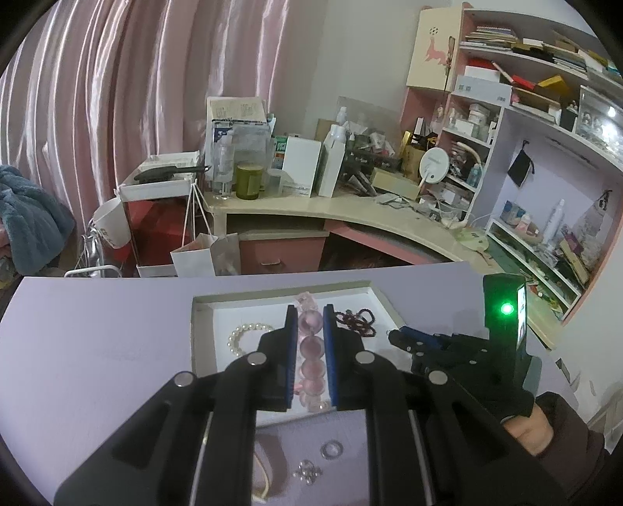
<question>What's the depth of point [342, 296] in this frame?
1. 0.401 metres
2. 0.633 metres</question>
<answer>1.</answer>
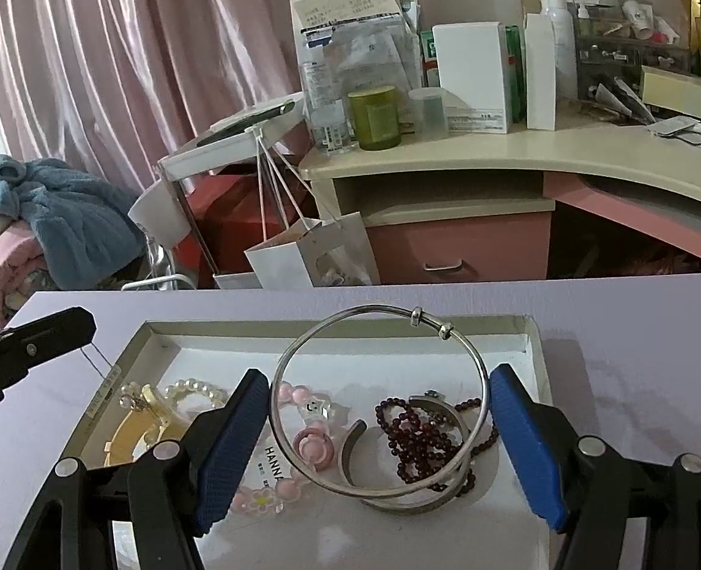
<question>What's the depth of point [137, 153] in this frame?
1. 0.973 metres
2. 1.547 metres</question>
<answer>1.</answer>
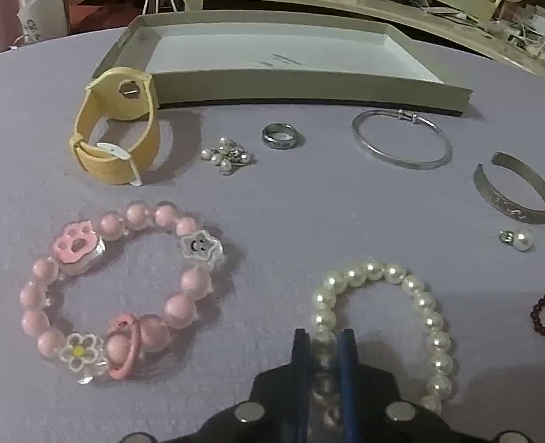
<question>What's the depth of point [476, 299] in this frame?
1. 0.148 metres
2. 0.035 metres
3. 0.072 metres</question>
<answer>1.</answer>
